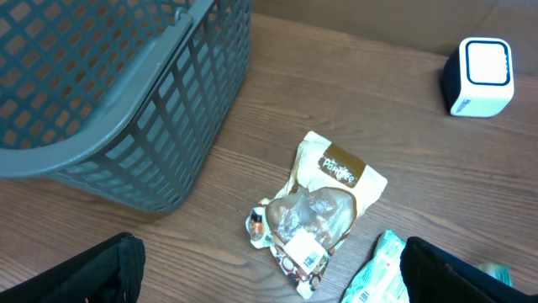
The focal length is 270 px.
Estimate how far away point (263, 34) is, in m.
0.64
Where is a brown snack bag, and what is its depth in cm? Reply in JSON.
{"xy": [299, 223], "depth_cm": 39.0}
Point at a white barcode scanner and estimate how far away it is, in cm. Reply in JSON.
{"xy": [477, 72], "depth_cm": 47.7}
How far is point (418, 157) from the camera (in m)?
0.48
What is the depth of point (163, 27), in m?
0.56
